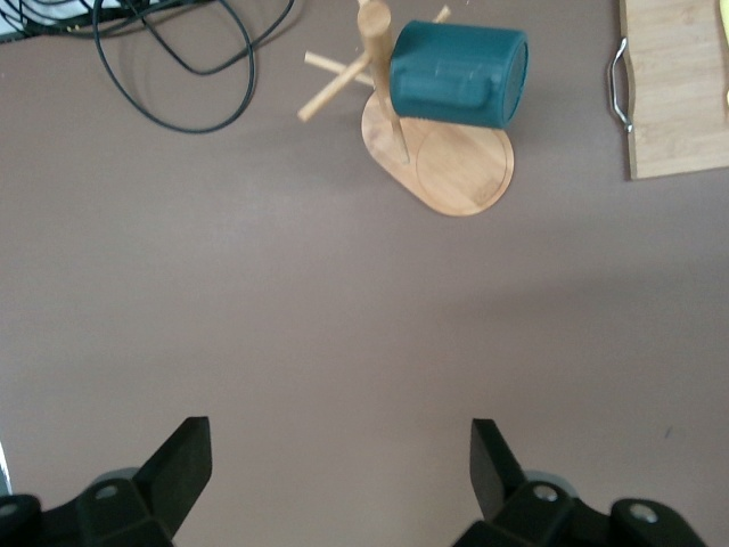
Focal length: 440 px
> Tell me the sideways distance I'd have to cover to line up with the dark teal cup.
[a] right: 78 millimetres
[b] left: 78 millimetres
[a] right: 78 millimetres
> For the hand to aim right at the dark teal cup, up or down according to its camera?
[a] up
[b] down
[a] up
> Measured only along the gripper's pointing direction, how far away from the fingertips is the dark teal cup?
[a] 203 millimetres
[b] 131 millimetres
[a] 203 millimetres
